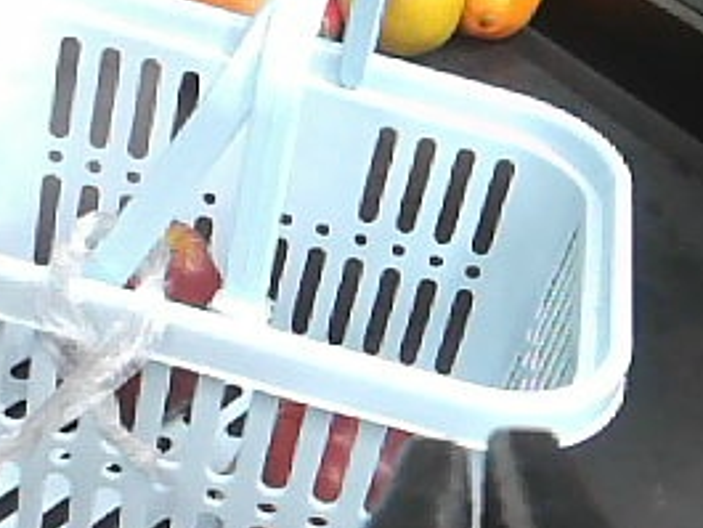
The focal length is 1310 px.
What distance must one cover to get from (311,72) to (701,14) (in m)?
0.448

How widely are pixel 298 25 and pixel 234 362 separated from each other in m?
0.095

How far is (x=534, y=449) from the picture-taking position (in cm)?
11.4

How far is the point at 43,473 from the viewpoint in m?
0.424

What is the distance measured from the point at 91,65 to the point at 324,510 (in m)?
0.219

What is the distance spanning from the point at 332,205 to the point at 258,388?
0.193 m

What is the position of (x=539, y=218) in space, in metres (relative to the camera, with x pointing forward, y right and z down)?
(0.529, 0.075, -0.018)

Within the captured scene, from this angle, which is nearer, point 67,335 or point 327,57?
point 67,335

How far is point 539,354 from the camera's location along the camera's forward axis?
48.4 centimetres

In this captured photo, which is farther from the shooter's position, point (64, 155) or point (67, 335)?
point (64, 155)

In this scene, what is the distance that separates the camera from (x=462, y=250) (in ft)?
1.808

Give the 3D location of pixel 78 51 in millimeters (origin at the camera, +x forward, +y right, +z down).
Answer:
(577, -119, -92)

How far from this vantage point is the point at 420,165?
648 mm

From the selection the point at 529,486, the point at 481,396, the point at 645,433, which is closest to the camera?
the point at 529,486

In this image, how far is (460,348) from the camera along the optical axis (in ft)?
1.854

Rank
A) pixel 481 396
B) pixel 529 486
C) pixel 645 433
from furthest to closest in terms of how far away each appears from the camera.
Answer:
pixel 645 433 → pixel 481 396 → pixel 529 486

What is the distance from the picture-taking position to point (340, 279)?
616 mm

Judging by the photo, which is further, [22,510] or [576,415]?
[22,510]

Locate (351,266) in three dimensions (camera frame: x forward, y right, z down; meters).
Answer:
(0.619, -0.002, 0.002)

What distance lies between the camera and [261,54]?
335mm

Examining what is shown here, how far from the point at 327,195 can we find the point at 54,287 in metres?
0.203

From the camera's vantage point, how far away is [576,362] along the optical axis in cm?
40.3

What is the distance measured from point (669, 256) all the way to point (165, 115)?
338mm
